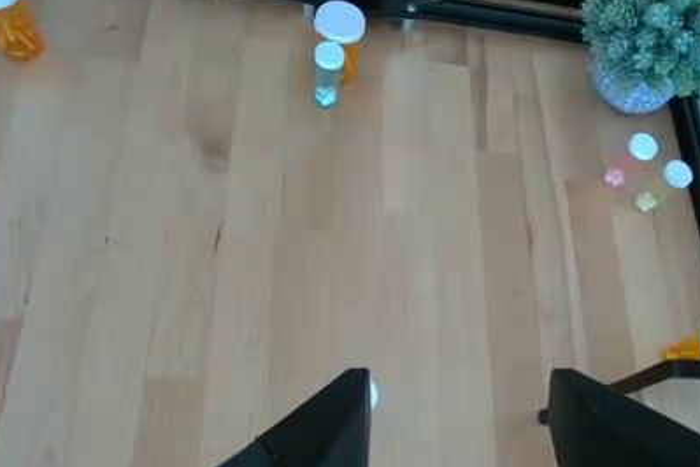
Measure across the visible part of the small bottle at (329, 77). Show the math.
True size: about 6.3 cm
Endpoints: (329, 43), (329, 107)
Size in pixels = 107 - 43 = 64 px
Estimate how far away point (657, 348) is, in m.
0.538
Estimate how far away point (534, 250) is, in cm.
55.0
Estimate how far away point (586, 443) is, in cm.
8.8
